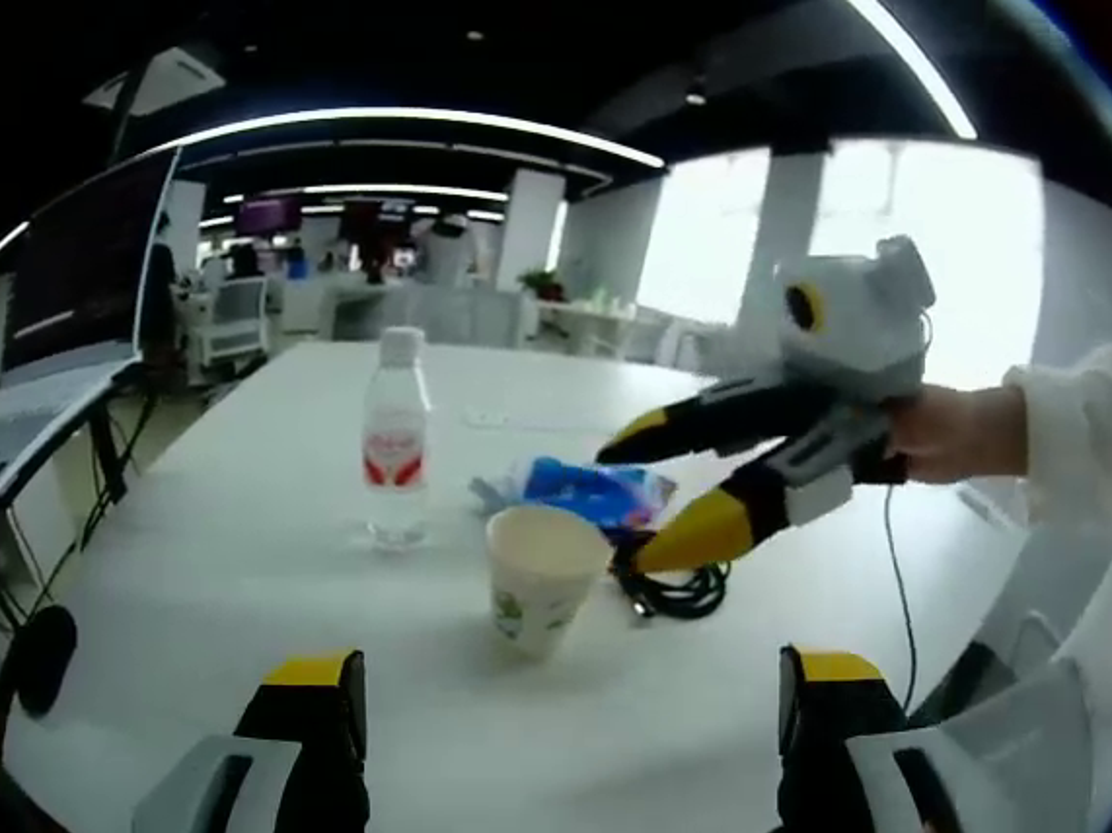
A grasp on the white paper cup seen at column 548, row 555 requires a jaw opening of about 6.2 cm.
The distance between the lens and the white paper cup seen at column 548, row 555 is 25.5 cm.
